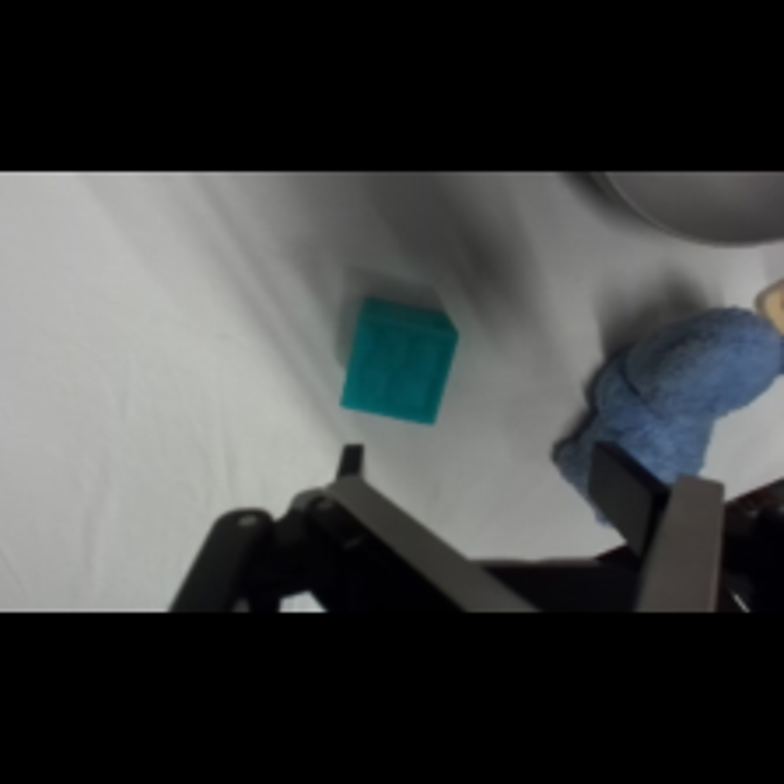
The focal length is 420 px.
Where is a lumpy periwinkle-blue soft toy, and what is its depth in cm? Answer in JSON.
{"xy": [684, 393], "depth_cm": 22.9}
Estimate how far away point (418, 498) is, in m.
0.320
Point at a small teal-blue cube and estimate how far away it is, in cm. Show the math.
Location: (400, 358)
Edges: (353, 349), (445, 370)
Size in the image = √((445 - 353)² + (370 - 349)²) = 94 px
Actual size ≈ 5.3 cm
Distance = focal length × actual size / size in the image = 420 × 5.3 / 94 = 23.7 cm
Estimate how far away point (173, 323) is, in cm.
27.1
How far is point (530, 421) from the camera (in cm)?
29.6
